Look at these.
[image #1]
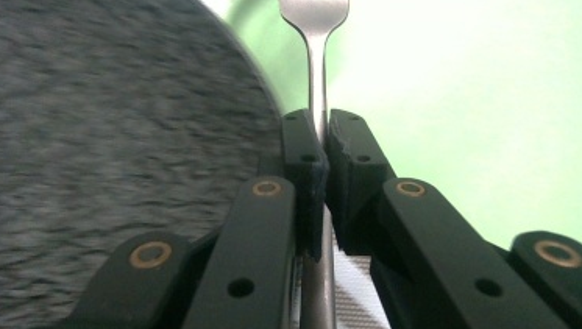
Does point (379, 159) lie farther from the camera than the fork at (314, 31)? No.
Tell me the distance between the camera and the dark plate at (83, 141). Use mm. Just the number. 128
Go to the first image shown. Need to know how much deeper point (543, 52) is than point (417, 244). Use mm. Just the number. 114
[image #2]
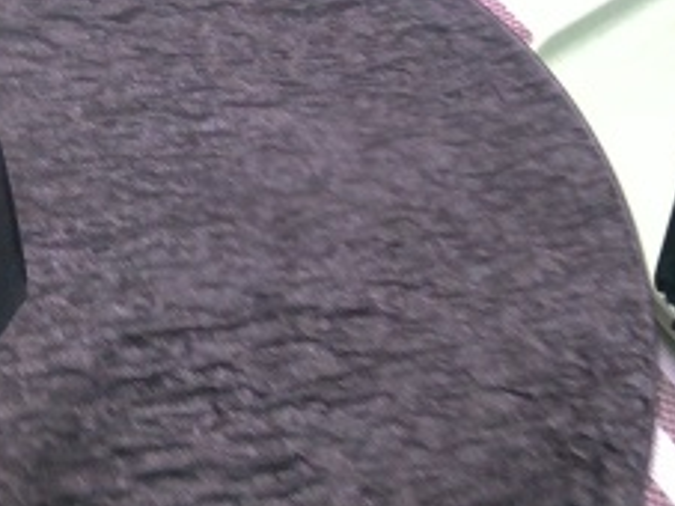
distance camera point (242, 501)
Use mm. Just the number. 137
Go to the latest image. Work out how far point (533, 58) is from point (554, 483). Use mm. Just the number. 107
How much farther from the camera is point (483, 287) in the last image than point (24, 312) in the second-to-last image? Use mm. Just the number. 39
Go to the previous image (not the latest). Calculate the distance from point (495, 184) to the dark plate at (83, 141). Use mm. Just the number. 183
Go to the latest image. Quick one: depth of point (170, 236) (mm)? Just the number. 153
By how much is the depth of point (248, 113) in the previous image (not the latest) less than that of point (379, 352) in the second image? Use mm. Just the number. 23
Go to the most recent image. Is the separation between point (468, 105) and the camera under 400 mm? Yes.
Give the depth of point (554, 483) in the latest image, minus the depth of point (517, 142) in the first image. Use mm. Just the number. -26
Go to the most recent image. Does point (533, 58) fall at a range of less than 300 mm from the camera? Yes.
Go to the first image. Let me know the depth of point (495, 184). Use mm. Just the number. 164
